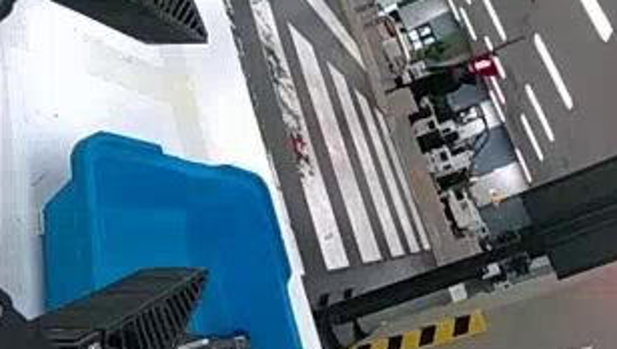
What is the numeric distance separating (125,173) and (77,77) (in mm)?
129

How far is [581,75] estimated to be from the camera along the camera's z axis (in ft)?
16.079

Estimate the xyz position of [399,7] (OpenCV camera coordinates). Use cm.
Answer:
(177.9, -327.3, 819.4)

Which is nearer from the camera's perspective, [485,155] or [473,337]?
[473,337]

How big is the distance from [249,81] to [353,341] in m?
1.679

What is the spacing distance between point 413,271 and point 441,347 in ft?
8.519

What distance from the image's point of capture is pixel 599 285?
76.42 inches

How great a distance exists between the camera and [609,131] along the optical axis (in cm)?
476.9

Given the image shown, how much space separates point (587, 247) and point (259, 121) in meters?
1.838

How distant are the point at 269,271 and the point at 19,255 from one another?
22.5 centimetres

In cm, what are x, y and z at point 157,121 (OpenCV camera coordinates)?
(-16.5, -5.9, 50.1)

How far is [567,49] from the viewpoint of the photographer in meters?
4.990

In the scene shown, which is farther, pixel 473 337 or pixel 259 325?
pixel 473 337

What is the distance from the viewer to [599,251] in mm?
1442

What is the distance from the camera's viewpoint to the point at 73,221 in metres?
0.308

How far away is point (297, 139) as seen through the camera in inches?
120.33

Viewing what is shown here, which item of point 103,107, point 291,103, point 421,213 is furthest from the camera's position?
point 421,213

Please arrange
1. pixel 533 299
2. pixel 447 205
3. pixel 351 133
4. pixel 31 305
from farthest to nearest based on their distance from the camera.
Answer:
pixel 447 205 > pixel 351 133 > pixel 533 299 > pixel 31 305

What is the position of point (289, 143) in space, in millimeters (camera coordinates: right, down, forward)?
(-117, -207, 2903)

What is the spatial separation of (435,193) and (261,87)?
17.562 feet

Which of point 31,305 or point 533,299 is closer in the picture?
point 31,305

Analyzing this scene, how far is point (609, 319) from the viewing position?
190.9 cm

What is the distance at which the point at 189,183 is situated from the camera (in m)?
0.423
